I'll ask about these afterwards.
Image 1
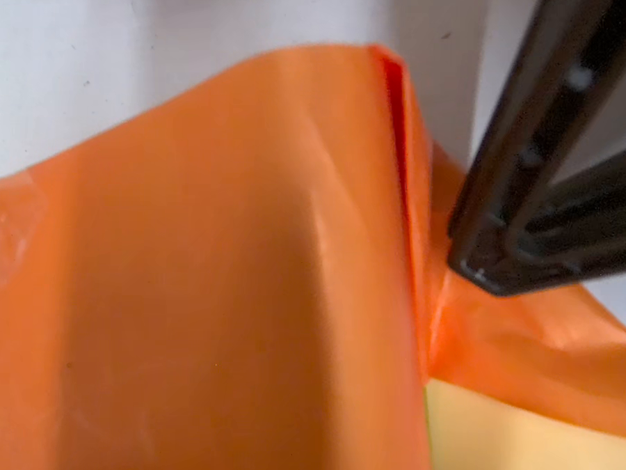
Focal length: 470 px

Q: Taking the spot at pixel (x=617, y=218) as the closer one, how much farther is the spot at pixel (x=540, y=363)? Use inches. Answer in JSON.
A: {"result_in": 1.4}
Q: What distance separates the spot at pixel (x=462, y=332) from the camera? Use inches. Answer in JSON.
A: {"result_in": 5.1}
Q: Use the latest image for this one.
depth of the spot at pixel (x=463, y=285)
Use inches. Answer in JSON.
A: {"result_in": 5.1}
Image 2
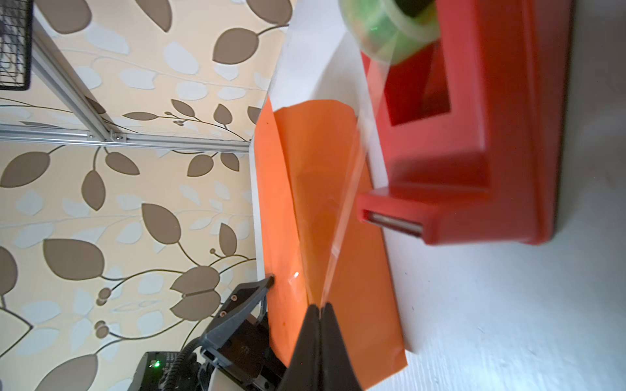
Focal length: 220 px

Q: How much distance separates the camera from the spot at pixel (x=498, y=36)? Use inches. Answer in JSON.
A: {"result_in": 2.7}
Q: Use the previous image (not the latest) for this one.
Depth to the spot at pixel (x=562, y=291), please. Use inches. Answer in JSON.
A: {"result_in": 4.8}
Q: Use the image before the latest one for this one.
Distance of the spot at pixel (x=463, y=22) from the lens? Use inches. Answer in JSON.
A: {"result_in": 5.4}
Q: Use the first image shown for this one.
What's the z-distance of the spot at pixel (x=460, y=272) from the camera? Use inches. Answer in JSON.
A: {"result_in": 4.5}
